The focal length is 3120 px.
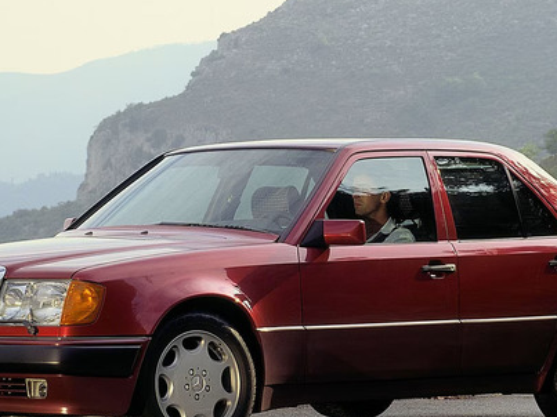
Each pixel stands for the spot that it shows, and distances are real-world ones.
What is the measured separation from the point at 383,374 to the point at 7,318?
2.82m

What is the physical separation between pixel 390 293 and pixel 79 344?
2.88 meters

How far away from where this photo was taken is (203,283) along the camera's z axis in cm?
1515

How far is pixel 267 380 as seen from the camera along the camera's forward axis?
51.8 feet

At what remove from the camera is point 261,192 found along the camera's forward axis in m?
16.9

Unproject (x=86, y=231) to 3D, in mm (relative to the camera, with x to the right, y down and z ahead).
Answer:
(-1104, 131, 17933)

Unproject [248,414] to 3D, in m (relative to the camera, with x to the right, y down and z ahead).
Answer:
(-0.15, 1.02, 15.48)

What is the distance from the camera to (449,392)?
17.6 meters

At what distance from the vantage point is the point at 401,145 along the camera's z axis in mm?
17906

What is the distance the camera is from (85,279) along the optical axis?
48.0 feet

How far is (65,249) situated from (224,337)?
3.59ft

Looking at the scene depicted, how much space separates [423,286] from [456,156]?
1483 mm

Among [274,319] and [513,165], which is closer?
[274,319]

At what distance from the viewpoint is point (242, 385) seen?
1532 cm

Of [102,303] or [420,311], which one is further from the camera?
[420,311]

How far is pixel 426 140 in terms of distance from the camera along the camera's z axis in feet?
61.1

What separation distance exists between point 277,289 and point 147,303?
4.19 ft

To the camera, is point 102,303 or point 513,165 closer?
point 102,303

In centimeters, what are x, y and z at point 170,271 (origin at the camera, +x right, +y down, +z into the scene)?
(-52, 30, 1499)

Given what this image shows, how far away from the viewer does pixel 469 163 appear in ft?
60.8

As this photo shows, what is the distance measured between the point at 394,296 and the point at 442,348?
0.60 metres
